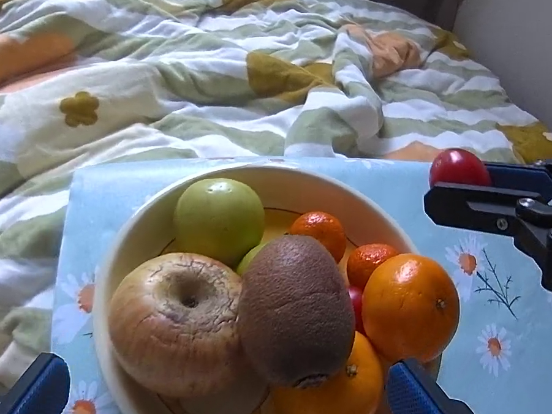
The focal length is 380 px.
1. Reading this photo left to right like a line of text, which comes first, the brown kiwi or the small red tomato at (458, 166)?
the brown kiwi
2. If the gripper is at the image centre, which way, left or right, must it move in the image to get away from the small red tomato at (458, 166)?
left
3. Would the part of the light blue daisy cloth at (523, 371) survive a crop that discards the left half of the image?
yes
